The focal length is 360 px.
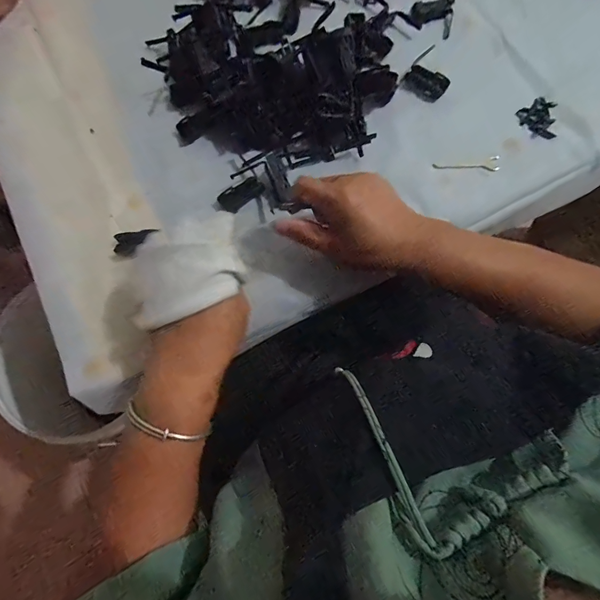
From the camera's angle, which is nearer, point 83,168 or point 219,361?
point 219,361

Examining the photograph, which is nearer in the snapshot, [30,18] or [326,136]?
[326,136]

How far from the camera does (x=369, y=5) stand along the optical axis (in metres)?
0.437

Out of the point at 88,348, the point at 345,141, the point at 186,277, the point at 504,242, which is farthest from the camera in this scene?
the point at 345,141

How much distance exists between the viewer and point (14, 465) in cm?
82.8

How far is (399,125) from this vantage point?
39.1 cm

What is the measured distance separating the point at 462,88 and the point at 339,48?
5.56 inches

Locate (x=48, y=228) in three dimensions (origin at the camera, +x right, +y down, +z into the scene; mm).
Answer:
(-247, -70, 355)

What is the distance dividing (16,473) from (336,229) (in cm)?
97.9

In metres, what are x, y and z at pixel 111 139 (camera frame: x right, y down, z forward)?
(-0.207, -0.176, 0.396)

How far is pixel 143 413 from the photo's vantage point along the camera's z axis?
251 mm

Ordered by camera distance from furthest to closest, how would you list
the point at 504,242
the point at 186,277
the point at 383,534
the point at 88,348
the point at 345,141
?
the point at 345,141, the point at 88,348, the point at 504,242, the point at 186,277, the point at 383,534

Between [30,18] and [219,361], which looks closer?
[219,361]

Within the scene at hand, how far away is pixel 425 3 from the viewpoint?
41.6cm

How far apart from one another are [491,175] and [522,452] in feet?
0.977

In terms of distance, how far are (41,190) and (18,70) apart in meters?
0.156

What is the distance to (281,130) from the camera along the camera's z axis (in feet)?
1.243

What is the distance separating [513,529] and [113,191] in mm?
419

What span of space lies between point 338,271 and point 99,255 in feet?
0.767

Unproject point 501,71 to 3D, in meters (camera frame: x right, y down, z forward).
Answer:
(0.220, -0.249, 0.393)

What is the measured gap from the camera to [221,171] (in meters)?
0.382

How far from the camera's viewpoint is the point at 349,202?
281 millimetres

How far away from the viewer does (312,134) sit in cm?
37.8
